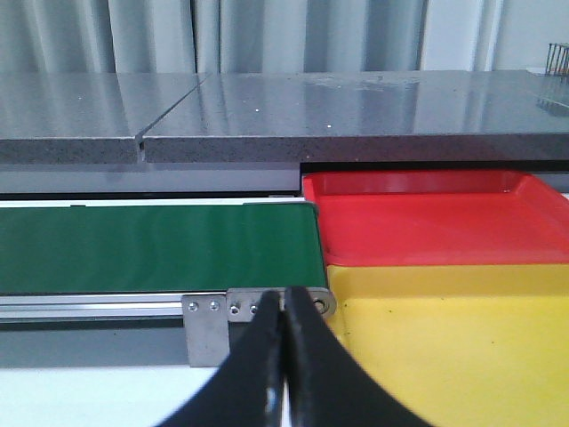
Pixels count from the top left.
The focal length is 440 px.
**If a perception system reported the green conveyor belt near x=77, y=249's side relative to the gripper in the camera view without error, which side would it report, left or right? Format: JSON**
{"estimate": "left"}

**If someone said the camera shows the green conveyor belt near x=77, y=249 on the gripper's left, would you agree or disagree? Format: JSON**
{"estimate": "agree"}

